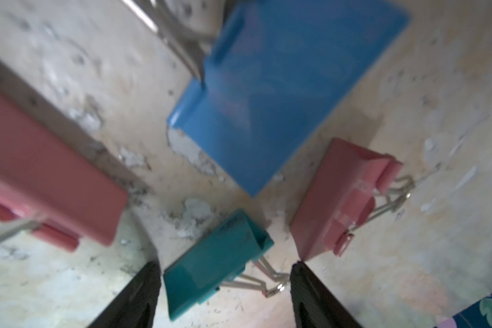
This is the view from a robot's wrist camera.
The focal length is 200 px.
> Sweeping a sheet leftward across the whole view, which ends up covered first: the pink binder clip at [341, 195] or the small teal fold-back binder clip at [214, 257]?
The pink binder clip.
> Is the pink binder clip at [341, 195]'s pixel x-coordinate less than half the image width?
No.
